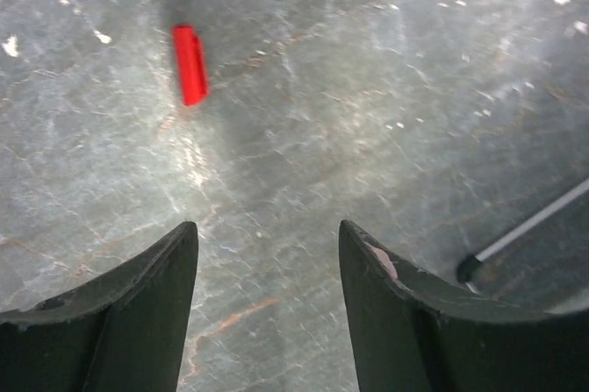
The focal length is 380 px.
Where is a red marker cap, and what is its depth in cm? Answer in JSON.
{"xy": [190, 52], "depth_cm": 20.4}
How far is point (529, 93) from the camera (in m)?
0.25
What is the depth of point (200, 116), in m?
0.23
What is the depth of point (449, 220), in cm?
28.9
